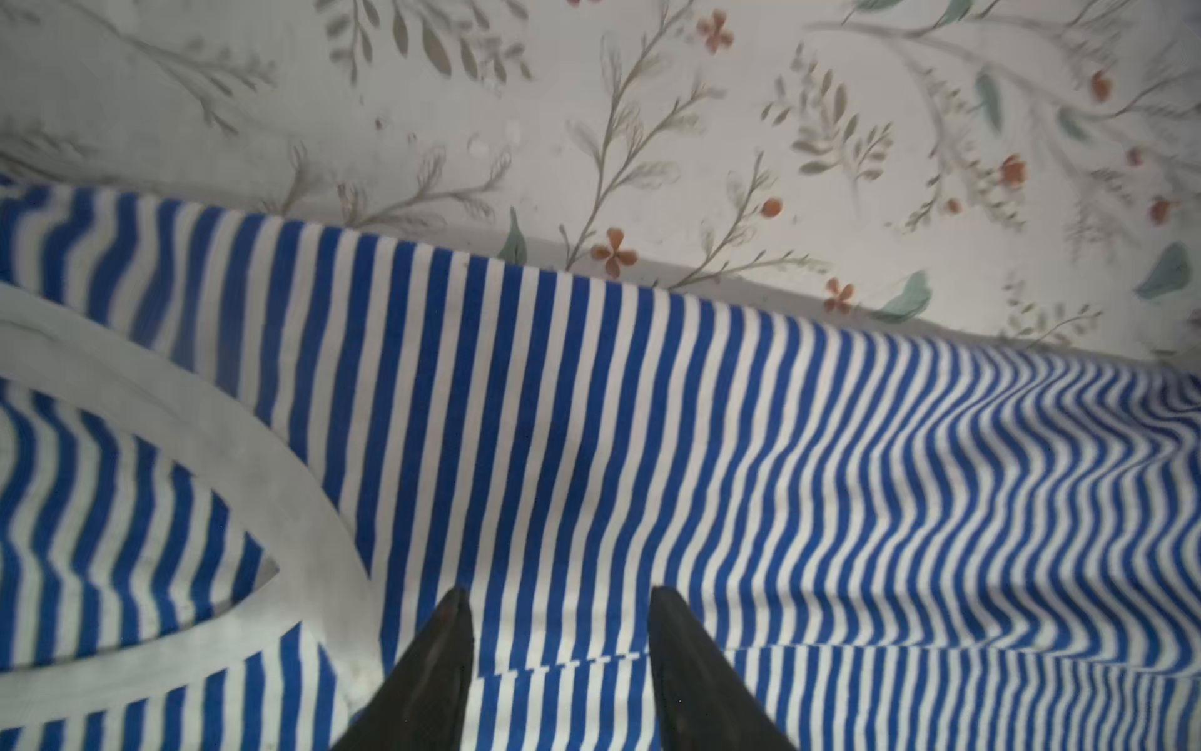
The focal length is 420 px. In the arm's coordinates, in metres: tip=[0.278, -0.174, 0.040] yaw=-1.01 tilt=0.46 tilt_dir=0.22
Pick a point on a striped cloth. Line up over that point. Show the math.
Striped cloth: pixel (915, 514)
Going straight down, the gripper lands at: (546, 549)
Error right in the image ~ 0.126 m
Error up in the image ~ 0.003 m
Image right, in the arm's axes = (cos(yaw), sin(yaw)) = (cos(-1.01), sin(-1.01)) = (0.532, -0.847)
Image up, in the arm's axes = (-sin(yaw), cos(yaw)) = (0.847, 0.532)
Move = error right * image right + error up * image up = 0.126 * (0.532, -0.847) + 0.003 * (0.847, 0.532) = (0.070, -0.105) m
Goal = tip + move = (0.278, -0.174) + (0.070, -0.105) = (0.348, -0.279) m
Distance to move = sqrt(0.070**2 + (-0.105)**2) = 0.126 m
Lined up before the move (within 0.02 m)? 0.126 >= 0.02, so no
